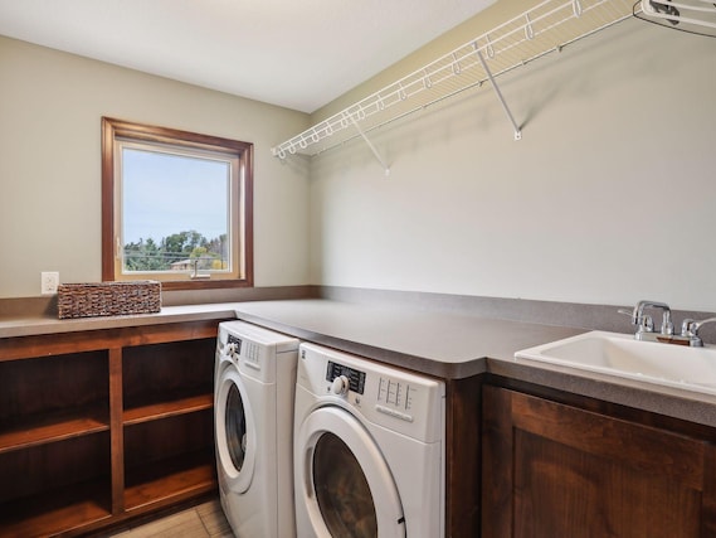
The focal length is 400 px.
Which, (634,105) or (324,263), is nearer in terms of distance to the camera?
(634,105)

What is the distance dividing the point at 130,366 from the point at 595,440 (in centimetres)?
225

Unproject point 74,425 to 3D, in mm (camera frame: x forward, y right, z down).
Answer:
(1822, -1283, 707)

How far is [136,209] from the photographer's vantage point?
92.2 inches

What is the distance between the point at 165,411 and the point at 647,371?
2010 mm

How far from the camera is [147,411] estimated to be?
197cm

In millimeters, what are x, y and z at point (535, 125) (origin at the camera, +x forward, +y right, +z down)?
(1562, 696, -563)

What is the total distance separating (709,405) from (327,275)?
2240 mm

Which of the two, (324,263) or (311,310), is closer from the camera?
(311,310)

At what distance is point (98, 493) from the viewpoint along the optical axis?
1953 mm

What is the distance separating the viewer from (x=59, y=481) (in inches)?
79.8

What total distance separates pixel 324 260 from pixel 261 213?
20.8 inches

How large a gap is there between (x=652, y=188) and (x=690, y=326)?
45 cm

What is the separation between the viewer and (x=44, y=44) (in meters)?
1.99

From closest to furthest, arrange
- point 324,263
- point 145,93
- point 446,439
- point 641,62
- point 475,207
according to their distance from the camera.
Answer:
point 446,439, point 641,62, point 475,207, point 145,93, point 324,263

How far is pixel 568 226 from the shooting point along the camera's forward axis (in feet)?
4.84

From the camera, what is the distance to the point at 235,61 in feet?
7.05

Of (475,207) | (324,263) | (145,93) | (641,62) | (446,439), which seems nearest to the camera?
(446,439)

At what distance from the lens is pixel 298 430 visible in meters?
1.37

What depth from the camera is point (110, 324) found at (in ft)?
5.70

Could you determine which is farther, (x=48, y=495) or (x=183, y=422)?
(x=183, y=422)

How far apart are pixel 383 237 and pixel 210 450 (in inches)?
63.7

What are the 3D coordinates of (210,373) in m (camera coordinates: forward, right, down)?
(2.41, -0.88, 0.63)
